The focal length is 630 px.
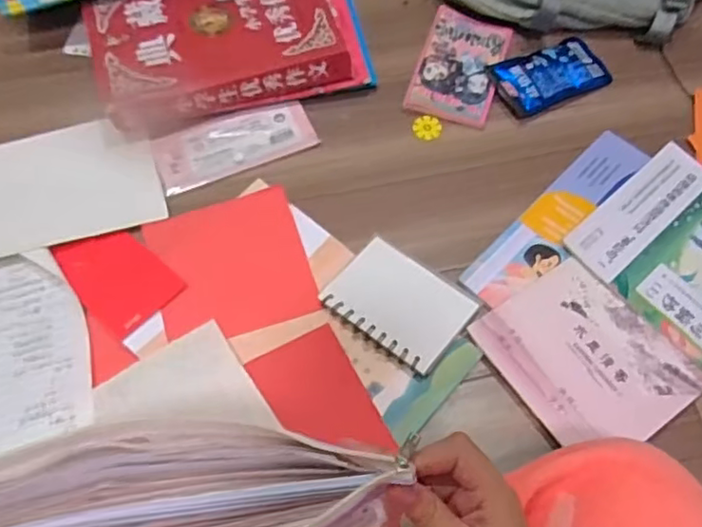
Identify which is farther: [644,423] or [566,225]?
[566,225]

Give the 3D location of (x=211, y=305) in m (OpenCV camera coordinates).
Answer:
(-0.131, 0.041, 0.609)

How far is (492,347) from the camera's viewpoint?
57.5cm

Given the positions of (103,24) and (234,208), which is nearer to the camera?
(234,208)

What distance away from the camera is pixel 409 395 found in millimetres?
563

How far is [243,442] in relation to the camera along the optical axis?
0.356 metres

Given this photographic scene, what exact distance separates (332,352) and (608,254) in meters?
0.289

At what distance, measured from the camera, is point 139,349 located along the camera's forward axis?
1.941ft

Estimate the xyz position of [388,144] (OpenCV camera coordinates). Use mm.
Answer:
(42, -129, 703)

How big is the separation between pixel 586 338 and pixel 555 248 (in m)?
0.098

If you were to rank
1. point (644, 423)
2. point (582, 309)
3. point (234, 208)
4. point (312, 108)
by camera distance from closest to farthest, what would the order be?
1. point (644, 423)
2. point (582, 309)
3. point (234, 208)
4. point (312, 108)

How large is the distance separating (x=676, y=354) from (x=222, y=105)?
1.732 ft

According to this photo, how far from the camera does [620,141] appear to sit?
672 millimetres

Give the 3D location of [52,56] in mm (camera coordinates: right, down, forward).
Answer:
(-351, -243, 801)

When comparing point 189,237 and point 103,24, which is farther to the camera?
point 103,24

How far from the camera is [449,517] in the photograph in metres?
0.324

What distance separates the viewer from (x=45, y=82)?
801 millimetres

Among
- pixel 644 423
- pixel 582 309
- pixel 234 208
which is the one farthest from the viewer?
pixel 234 208

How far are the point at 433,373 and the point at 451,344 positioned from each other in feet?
0.108

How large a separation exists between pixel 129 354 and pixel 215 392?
3.85 inches

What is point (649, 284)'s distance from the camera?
59.4 cm

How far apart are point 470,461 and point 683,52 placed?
2.701 feet

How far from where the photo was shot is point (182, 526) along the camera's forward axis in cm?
33.9
